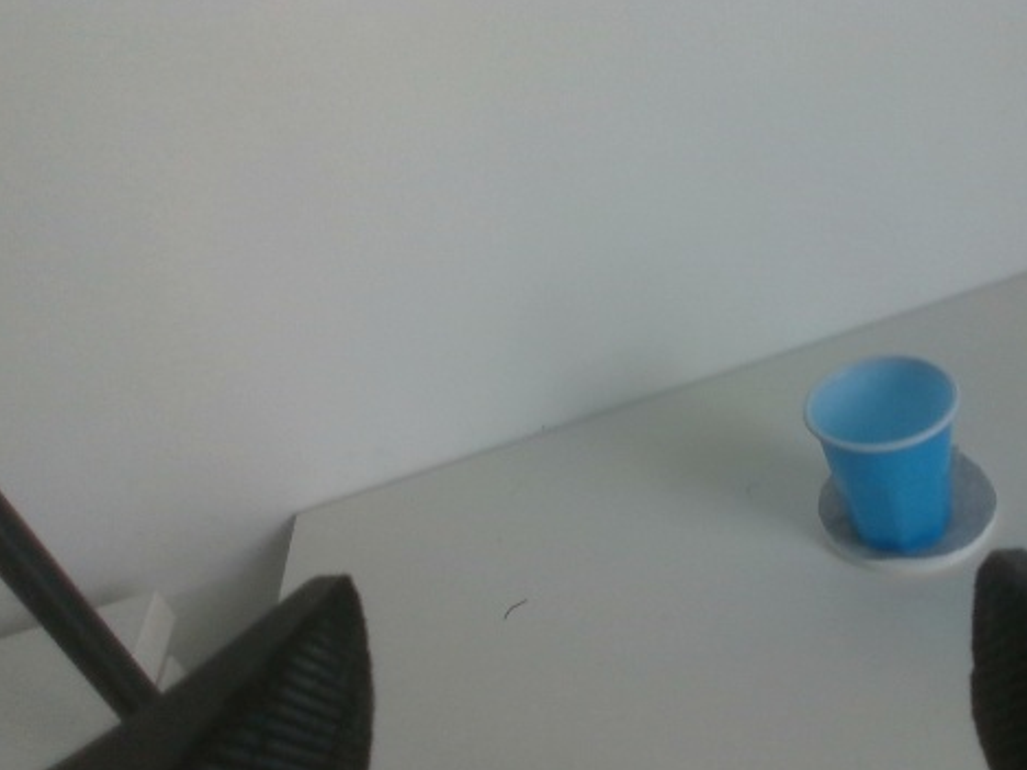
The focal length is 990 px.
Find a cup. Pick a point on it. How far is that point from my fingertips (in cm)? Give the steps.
Where the fingertips would meet: at (689, 625), depth ≈ 11.9 cm
Cup: at (878, 411), depth ≈ 51.6 cm
Forward = object depth - fingertip depth = 51.6 - 11.9 = 39.7 cm
Right of the fingertips ≈ 11.1 cm
Down from the fingertips ≈ -1.6 cm
Distance = √(forward² + right² + down²) = √(39.7² + 11.1² + (-1.6)²) = 41.3 cm
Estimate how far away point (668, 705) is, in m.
0.461
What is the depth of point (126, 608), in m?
0.621
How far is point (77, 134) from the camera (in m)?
0.529
